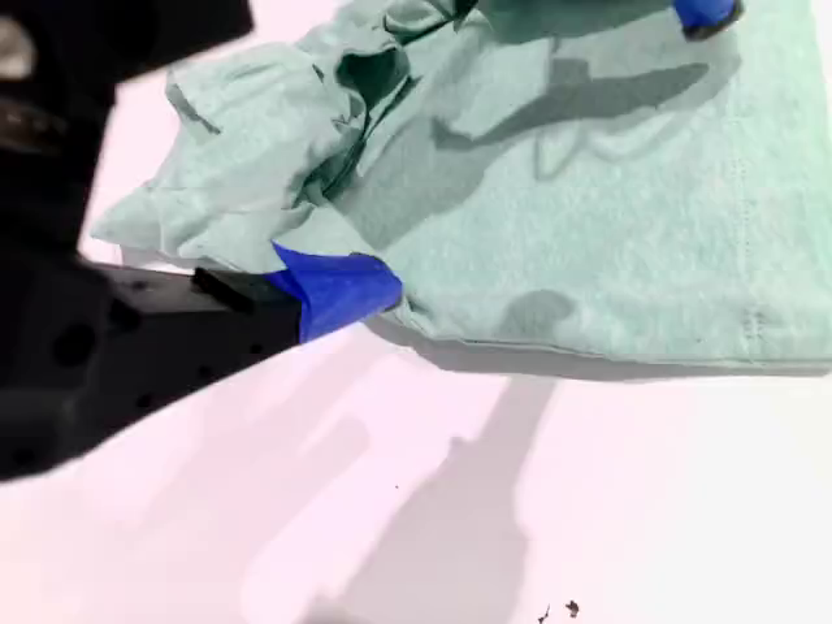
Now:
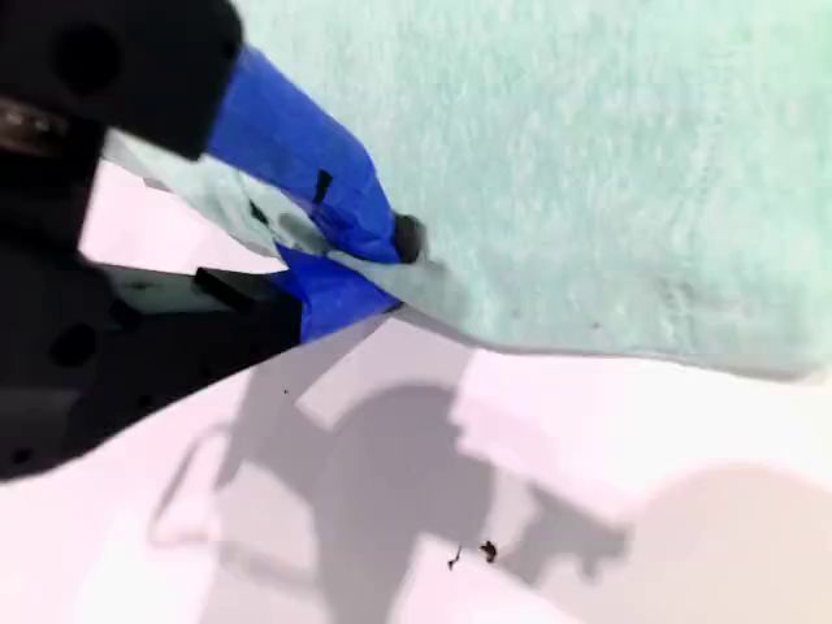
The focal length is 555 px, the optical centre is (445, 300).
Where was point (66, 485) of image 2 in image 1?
[142, 550]
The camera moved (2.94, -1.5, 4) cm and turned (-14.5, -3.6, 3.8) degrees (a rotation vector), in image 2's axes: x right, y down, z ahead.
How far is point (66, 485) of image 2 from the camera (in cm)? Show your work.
Match in image 1: (142, 550)
Lens distortion: too large to triangulate
Estimated depth ≈ 16.7 cm
